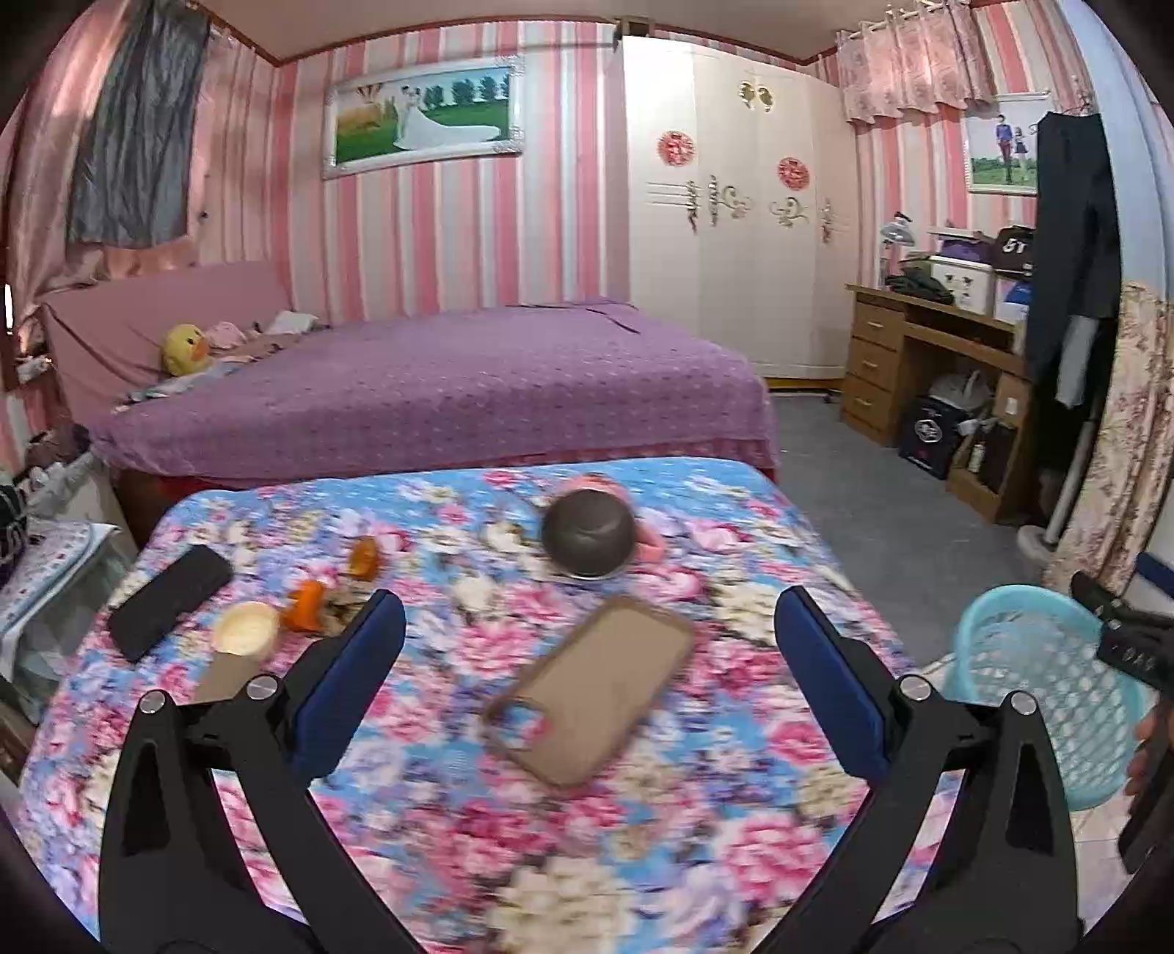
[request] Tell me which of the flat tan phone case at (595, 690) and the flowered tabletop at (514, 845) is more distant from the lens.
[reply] the flat tan phone case
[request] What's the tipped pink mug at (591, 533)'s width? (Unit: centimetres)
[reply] 8 cm
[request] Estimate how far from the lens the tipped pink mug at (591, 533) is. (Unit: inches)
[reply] 14 in
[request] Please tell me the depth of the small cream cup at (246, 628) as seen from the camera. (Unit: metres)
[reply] 0.27 m
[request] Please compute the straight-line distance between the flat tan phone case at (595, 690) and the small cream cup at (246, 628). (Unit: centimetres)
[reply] 27 cm
